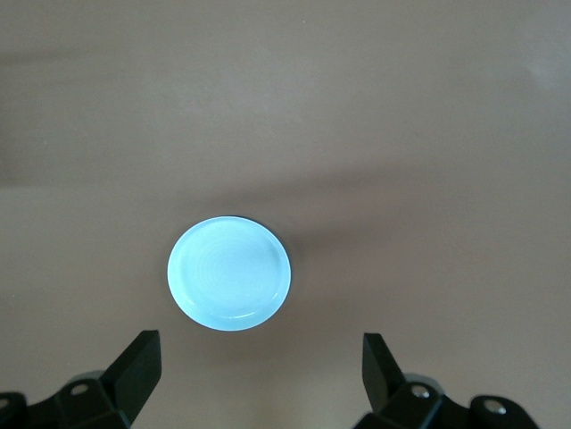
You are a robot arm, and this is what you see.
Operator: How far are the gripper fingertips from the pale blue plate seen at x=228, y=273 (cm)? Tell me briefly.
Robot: It's 38.1 centimeters.
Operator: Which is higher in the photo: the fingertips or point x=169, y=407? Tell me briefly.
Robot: In the photo, the fingertips appear higher than point x=169, y=407.
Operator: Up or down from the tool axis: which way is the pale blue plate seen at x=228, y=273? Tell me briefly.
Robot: You'd move down.
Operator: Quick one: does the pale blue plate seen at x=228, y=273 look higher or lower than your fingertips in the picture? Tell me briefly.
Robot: In the picture, the pale blue plate seen at x=228, y=273 appears higher than the fingertips.
